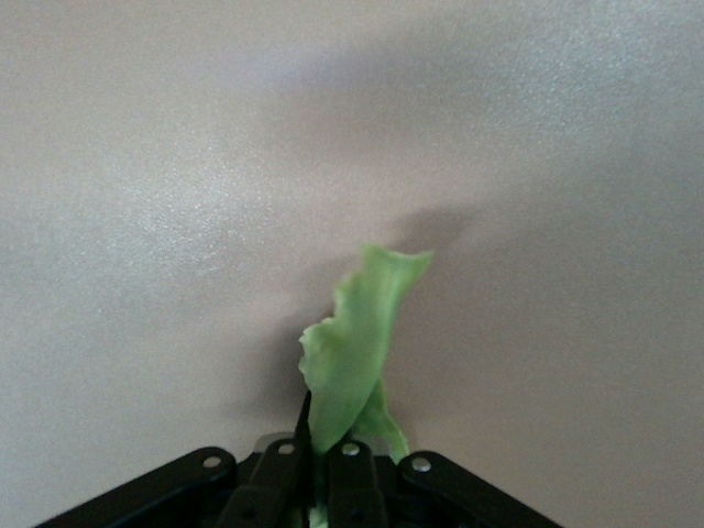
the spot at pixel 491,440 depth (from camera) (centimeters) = 16.0
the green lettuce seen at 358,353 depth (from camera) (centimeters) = 13.8
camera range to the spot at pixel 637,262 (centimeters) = 14.3
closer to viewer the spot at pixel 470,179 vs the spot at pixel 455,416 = spot at pixel 470,179
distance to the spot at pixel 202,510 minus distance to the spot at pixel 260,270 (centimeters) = -3.8
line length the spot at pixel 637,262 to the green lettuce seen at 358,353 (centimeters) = 9.9
